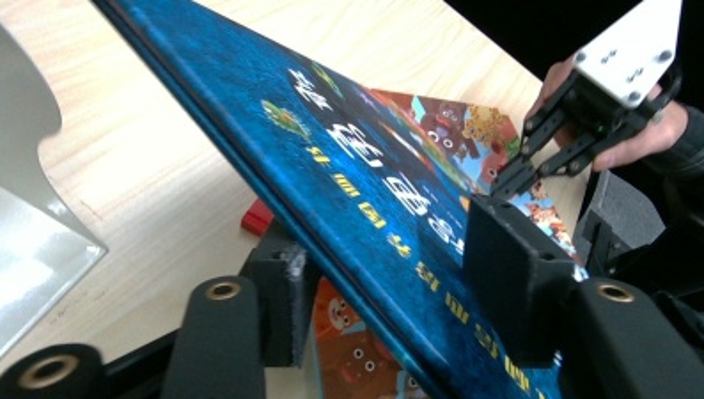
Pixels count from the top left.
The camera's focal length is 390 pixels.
What's the depth of pixel (247, 151) in this frame?
Answer: 3.2 in
So how far is pixel (582, 165) from pixel (78, 55)?
Answer: 16.0 in
Please report the distance between the lens and pixel (174, 215).
Answer: 10.5 in
Work out how far pixel (247, 151) is from pixel (174, 215).
Answer: 8.3 in
From where the camera is, is pixel (566, 94) the more distant one compared to pixel (382, 87)?
Answer: no
What's the z-distance of pixel (78, 55) from the camera?
Answer: 11.8 in
Estimate how far from the lens pixel (64, 304) is.
Answer: 8.6 in
Camera-to-pixel (582, 165) range?
Answer: 12.1 in
